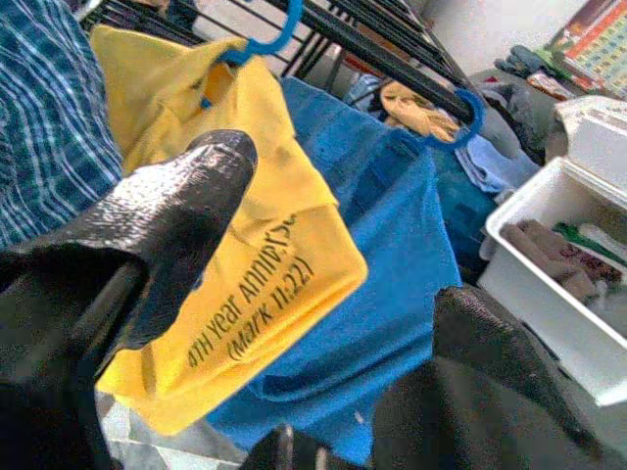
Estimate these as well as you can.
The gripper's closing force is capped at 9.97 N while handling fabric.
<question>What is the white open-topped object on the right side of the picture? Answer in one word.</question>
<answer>Bin</answer>
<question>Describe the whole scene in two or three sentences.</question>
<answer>A yellow cloth with printed text and a blue cloth hang from a dark metal rack fitted with blue rings, with a blue checked fabric at the left. Dark gripper parts reach in from the lower edges of the view. On the right, a white container holds folded fabrics, and more clothes are piled behind it.</answer>
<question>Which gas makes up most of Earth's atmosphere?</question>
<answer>Nitrogen makes up most of Earth's atmosphere.</answer>
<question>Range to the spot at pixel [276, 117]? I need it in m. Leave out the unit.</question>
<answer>0.304</answer>
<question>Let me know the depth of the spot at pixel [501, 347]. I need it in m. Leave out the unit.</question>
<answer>0.079</answer>
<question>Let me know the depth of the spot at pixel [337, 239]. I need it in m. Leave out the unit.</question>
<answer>0.295</answer>
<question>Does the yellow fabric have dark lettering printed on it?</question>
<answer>Yes, it does.</answer>
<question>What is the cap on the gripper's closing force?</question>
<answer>The closing force is capped at 9.97 N.</answer>
